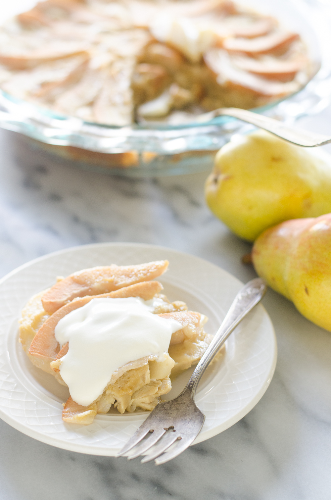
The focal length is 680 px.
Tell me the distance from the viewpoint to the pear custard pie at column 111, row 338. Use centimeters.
39.3 cm.

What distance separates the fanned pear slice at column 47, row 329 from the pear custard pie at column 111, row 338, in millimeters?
45 mm.

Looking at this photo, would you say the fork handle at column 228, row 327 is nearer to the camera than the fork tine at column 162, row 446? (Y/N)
N.

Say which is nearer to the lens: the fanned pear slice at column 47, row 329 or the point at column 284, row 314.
The fanned pear slice at column 47, row 329.

